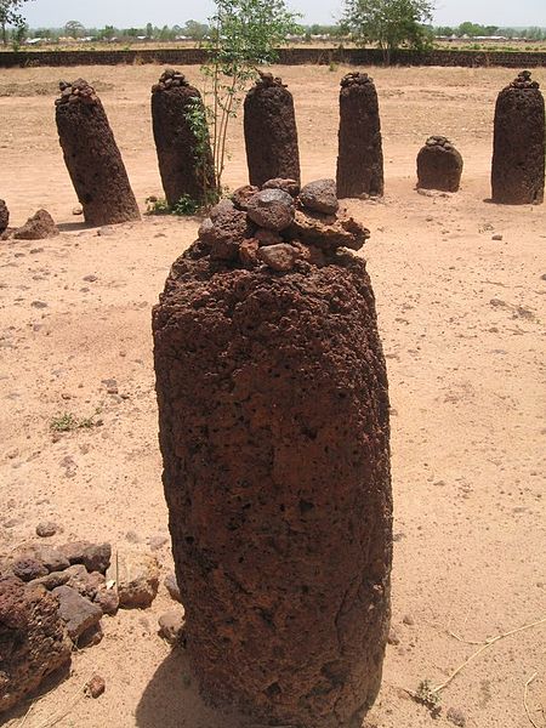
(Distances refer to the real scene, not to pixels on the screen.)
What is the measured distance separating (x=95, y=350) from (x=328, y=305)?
166 inches

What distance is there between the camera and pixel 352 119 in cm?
1116

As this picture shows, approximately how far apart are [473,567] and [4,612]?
2.04 meters

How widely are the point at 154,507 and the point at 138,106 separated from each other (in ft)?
56.0

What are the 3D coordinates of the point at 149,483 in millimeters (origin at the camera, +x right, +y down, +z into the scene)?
(-685, 664, 4453)

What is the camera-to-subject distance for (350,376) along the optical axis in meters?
2.31

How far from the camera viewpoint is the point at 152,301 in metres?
7.11

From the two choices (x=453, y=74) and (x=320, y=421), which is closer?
(x=320, y=421)

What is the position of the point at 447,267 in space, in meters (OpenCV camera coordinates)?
(1.72, -0.95, 7.93)

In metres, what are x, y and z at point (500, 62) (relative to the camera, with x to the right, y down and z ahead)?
(7.18, -9.52, 25.30)

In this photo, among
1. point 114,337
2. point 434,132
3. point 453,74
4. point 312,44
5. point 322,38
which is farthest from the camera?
point 322,38

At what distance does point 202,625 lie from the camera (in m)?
2.64

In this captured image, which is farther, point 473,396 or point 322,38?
point 322,38

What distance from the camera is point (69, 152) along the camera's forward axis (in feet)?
32.4

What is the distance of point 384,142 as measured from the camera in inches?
670

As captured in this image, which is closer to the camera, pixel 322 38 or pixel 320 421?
pixel 320 421

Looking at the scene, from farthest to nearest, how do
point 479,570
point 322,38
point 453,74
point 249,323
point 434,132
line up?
point 322,38, point 453,74, point 434,132, point 479,570, point 249,323

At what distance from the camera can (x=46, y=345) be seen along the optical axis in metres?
6.30

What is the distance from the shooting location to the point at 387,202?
435 inches

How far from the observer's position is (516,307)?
6844 millimetres

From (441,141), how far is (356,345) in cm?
1036

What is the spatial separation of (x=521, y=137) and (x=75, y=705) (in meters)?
9.91

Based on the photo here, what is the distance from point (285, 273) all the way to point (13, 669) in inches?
69.6
